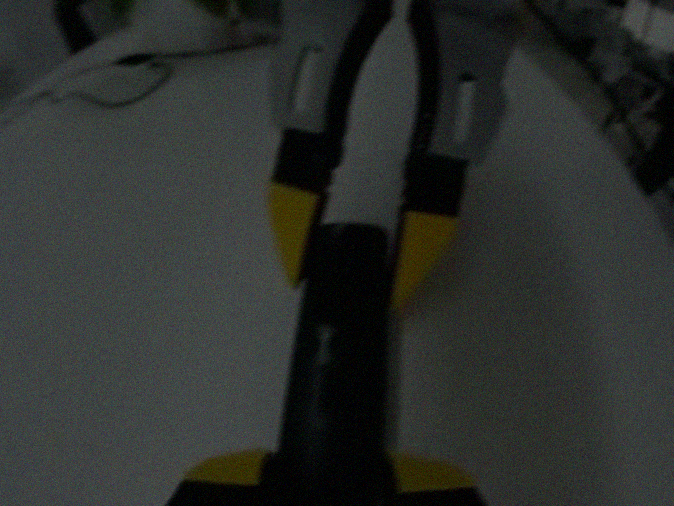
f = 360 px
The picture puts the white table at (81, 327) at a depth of 0.167 m.
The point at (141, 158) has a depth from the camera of 0.278 m.
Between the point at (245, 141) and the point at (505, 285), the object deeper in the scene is the point at (245, 141).
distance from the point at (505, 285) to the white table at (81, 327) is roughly 0.252 m
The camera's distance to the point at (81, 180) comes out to 0.263 m.
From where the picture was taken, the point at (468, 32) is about 0.105 m away.
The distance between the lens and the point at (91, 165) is 0.278 m.
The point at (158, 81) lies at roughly 0.411 m from the camera.
